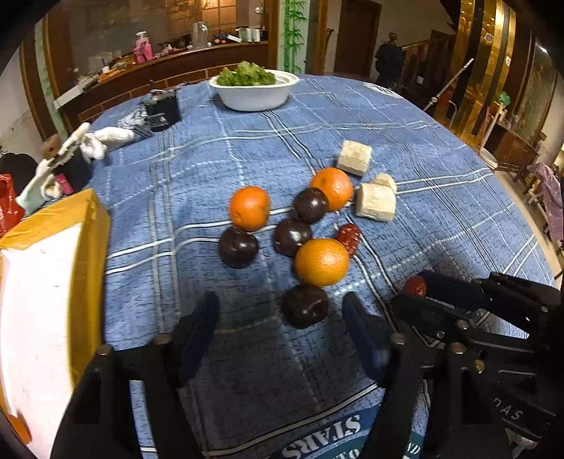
distance from camera to the spot at pixel (357, 77): 321 centimeters
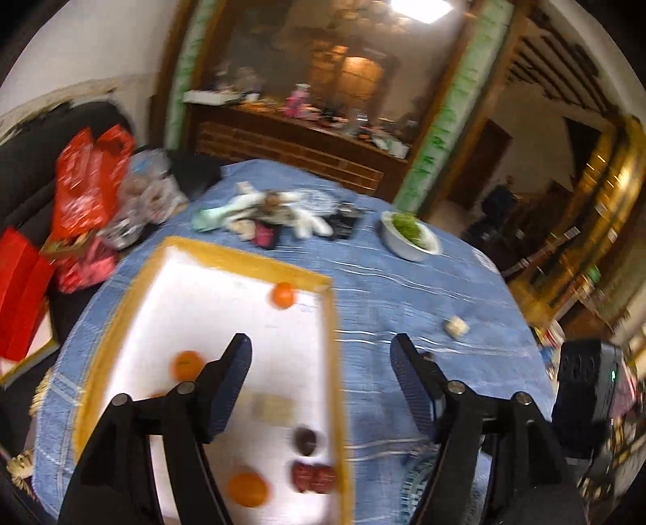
distance from camera to the spot at pixel (372, 160): 112 centimeters
